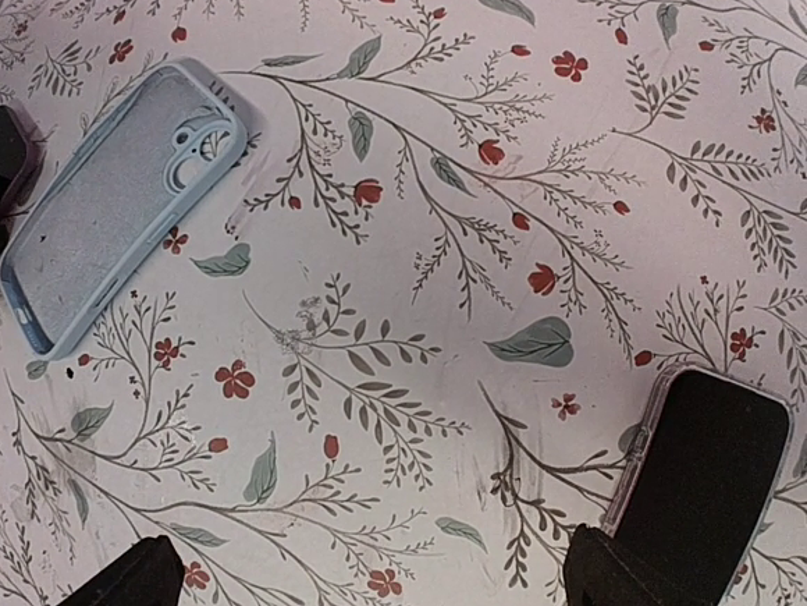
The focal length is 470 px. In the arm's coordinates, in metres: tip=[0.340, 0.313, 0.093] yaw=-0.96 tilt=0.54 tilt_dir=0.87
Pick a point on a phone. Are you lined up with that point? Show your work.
Phone: at (710, 449)
Going straight down, the gripper lands at: (402, 476)
Error right in the image ≈ 0.125 m
Error up in the image ≈ 0.004 m
Image right, in the arm's axes = (cos(yaw), sin(yaw)) = (cos(-0.96), sin(-0.96)) = (0.574, -0.819)
Image up, in the arm's axes = (-sin(yaw), cos(yaw)) = (0.819, 0.574)
Move = error right * image right + error up * image up = 0.125 * (0.574, -0.819) + 0.004 * (0.819, 0.574) = (0.075, -0.100) m
New position = tip + move = (0.340, 0.313) + (0.075, -0.100) = (0.415, 0.213) m
Length of the move = sqrt(0.075^2 + (-0.100)^2) = 0.125 m
Lined up (within 0.02 m)? 0.125 >= 0.02, so no
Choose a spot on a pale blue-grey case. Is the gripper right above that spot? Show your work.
Pale blue-grey case: at (162, 149)
Going straight down, the gripper lands at: (402, 476)
Error right in the image ≈ -0.107 m
Error up in the image ≈ 0.144 m
Image right, in the arm's axes = (cos(yaw), sin(yaw)) = (cos(-0.96), sin(-0.96)) = (0.574, -0.819)
Image up, in the arm's axes = (-sin(yaw), cos(yaw)) = (0.819, 0.574)
Move = error right * image right + error up * image up = -0.107 * (0.574, -0.819) + 0.144 * (0.819, 0.574) = (0.057, 0.170) m
New position = tip + move = (0.340, 0.313) + (0.057, 0.170) = (0.397, 0.483) m
Length of the move = sqrt(0.057^2 + 0.170^2) = 0.179 m
Lined up (within 0.02 m)? 0.179 >= 0.02, so no
